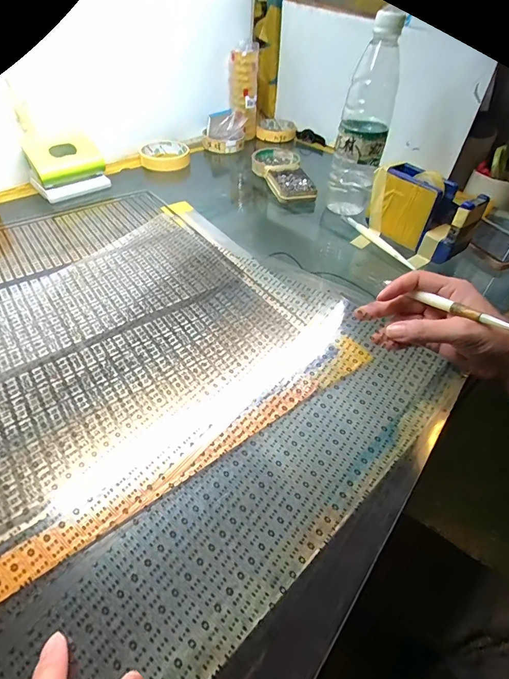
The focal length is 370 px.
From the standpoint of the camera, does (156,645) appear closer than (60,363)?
Yes

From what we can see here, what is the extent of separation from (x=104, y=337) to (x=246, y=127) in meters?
0.619

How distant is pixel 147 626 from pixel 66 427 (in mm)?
145

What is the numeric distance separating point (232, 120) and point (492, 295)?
0.576m

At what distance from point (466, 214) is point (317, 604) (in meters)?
0.439

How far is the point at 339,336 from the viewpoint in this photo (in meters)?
0.342

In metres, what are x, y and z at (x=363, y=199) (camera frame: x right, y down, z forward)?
(0.158, -0.202, 0.539)

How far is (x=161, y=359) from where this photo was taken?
334mm

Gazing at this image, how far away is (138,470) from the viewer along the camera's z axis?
26.2 cm

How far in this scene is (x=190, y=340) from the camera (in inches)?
13.88

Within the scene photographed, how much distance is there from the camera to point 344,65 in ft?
2.155

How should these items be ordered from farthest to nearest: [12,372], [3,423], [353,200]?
[353,200], [12,372], [3,423]

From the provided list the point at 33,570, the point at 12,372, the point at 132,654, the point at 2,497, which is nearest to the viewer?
the point at 132,654

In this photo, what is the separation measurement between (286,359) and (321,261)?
1.212 feet

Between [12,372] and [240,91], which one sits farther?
[240,91]

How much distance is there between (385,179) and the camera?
48.2 cm

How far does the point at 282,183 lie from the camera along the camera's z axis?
610 millimetres

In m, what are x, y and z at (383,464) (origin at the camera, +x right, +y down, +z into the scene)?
(0.094, 0.091, 0.272)

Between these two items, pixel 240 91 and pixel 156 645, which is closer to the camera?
pixel 156 645

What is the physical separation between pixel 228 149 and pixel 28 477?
663mm

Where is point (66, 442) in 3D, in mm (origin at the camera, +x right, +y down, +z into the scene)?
(-138, 76, 273)

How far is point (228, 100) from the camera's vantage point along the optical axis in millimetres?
747

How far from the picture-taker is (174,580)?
8.70 inches
